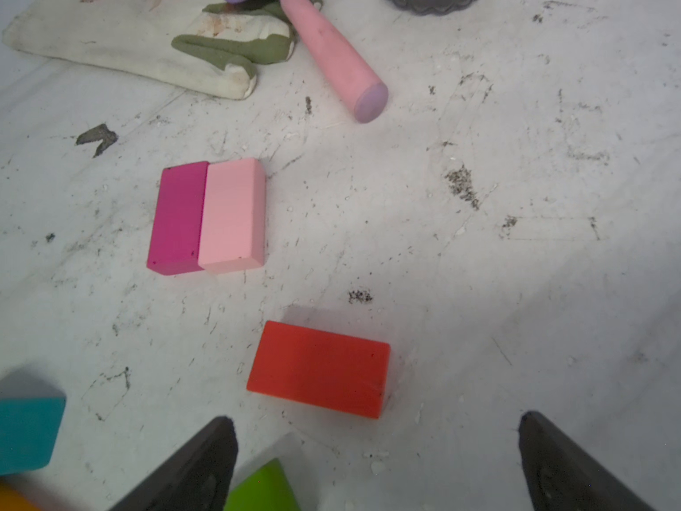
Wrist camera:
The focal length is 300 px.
Turned a quarter turn counterclockwise, would the teal block at 19,429 sit above the thick pink handle in the picture?
No
Going straight to the thick pink handle from the teal block at 19,429, does the wrist move toward the image's left or right side?
Right
If this photo were flipped upside down, would the thick pink handle appear above the red block at 321,368?
No
